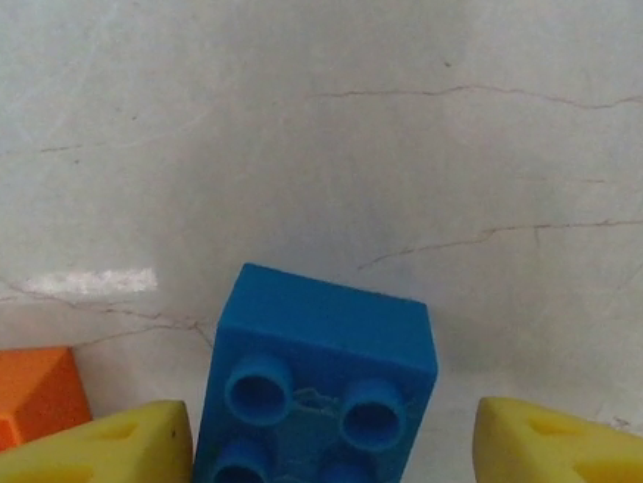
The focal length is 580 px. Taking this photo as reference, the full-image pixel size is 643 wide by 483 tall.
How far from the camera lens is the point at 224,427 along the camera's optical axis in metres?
0.087

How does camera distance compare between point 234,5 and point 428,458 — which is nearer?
point 234,5

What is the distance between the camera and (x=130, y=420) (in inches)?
3.26

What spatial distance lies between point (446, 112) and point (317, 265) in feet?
0.106

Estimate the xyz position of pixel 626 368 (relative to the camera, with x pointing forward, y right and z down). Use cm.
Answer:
(10.1, 5.3, 2.2)

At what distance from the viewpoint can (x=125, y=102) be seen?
8.8 cm

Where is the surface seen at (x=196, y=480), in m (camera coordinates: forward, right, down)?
(0.091, -0.019, 0.037)

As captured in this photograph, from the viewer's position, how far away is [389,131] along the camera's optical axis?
0.087 metres

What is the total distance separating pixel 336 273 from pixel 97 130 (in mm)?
45

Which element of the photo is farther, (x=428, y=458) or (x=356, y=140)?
(x=428, y=458)

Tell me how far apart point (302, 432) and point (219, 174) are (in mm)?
41

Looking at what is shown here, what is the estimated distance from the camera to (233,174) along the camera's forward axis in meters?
0.092

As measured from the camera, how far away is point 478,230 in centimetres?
9.3

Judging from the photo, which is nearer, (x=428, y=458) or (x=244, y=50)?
(x=244, y=50)

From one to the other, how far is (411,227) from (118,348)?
0.057 metres

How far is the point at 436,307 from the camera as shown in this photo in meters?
0.099

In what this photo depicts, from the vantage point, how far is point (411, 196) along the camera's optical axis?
9.1 centimetres

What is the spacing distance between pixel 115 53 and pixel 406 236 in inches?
2.10

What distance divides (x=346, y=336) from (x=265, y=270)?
20 mm

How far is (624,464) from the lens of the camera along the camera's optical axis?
0.233 ft

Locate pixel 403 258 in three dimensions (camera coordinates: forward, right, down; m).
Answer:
(0.096, 0.014, 0.003)
